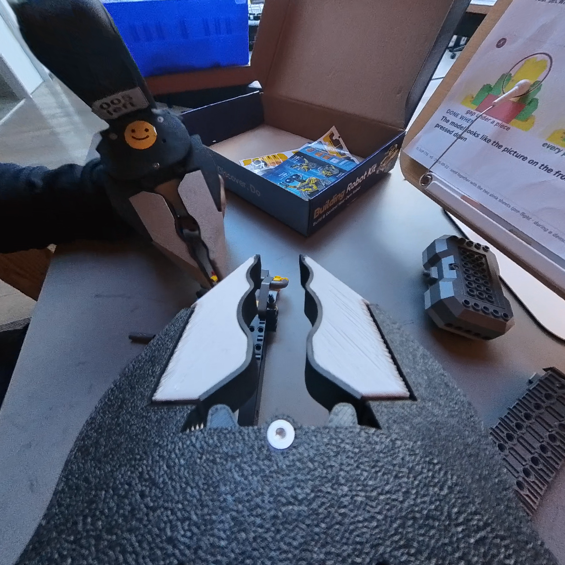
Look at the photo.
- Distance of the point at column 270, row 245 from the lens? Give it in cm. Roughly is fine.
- About 30cm.
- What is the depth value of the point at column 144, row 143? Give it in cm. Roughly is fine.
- Somewhere near 20cm.
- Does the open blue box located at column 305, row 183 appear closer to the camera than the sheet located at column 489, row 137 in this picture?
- no
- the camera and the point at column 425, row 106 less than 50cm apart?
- yes
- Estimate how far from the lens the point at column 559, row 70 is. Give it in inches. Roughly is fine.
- Roughly 7in from the viewpoint.
